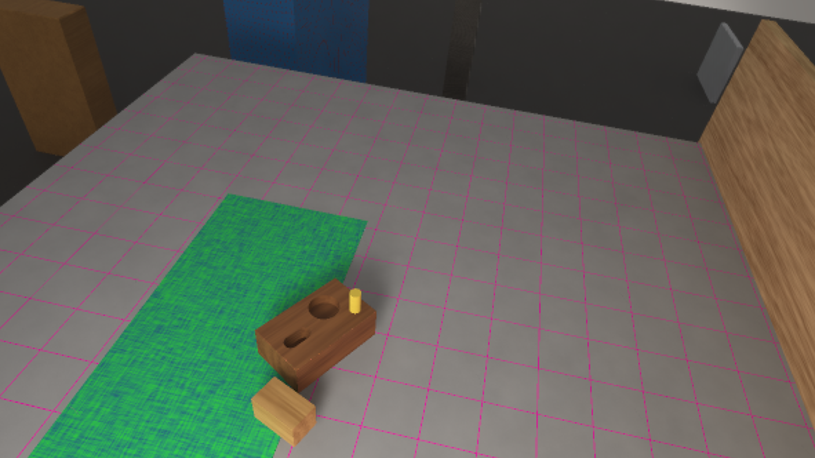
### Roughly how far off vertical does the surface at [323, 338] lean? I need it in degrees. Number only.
89

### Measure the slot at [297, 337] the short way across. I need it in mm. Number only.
15

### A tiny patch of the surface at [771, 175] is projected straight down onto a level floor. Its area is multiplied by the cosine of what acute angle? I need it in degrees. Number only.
90

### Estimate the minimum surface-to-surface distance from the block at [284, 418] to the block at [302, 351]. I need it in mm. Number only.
13

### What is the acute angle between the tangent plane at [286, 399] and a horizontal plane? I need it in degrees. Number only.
0

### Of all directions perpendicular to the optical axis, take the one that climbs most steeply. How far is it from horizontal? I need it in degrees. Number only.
49

